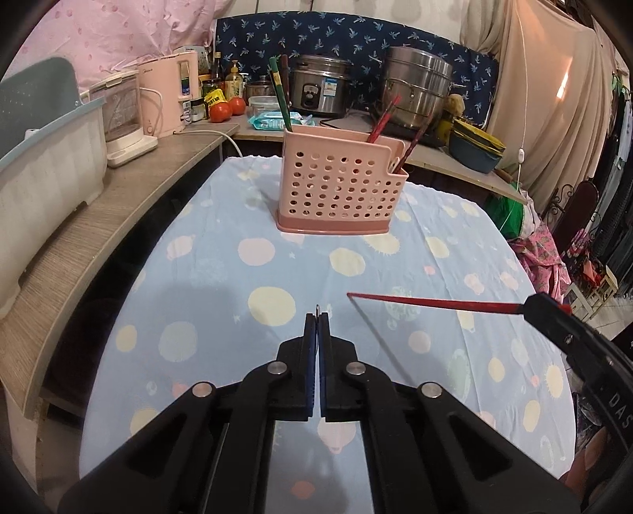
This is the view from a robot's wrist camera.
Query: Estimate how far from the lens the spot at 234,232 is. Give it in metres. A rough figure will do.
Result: Maybe 0.34 metres.
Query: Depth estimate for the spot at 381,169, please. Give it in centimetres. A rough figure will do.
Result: About 31 centimetres.
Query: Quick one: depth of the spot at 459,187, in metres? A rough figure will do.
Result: It's 0.79 metres away.
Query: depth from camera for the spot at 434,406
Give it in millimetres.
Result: Looks like 55 millimetres.
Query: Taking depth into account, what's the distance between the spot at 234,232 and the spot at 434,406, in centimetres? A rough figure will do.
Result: ~33 centimetres
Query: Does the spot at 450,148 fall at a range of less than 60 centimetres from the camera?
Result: no
